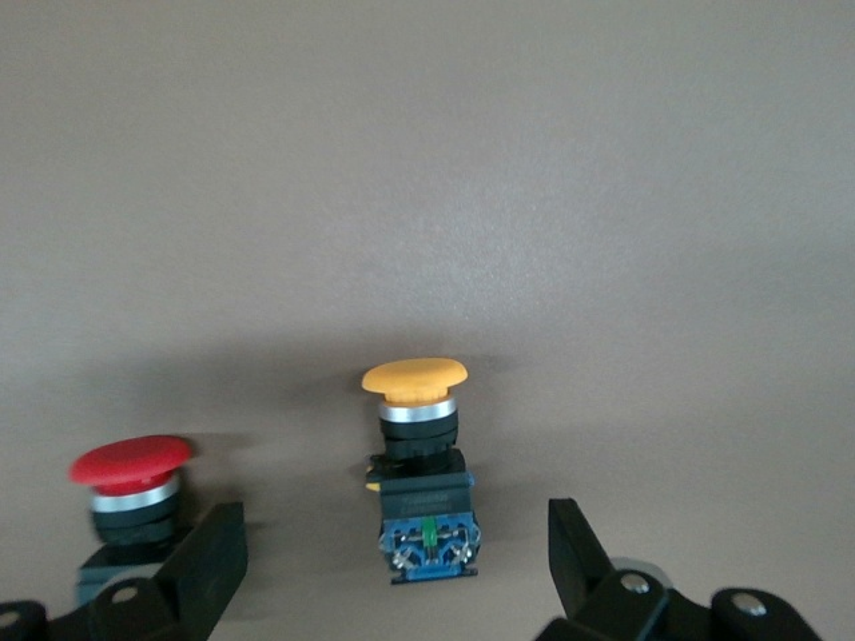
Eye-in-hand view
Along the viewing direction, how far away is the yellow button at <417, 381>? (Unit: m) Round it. I'd estimate 0.19 m.
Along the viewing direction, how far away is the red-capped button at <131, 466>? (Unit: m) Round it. I'd estimate 0.19 m.
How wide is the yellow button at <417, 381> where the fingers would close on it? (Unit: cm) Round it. Looks like 2 cm.
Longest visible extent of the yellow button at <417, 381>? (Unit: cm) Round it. It's 4 cm long.
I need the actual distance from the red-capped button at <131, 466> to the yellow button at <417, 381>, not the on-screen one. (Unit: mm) approx 109 mm
